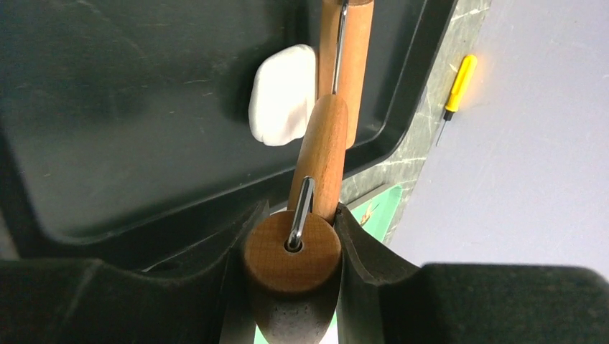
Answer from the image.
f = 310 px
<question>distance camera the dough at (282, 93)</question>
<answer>About 20 centimeters</answer>
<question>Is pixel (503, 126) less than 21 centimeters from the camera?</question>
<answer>No</answer>
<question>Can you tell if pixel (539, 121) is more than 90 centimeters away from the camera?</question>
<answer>No</answer>
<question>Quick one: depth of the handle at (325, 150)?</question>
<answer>About 15 centimeters</answer>
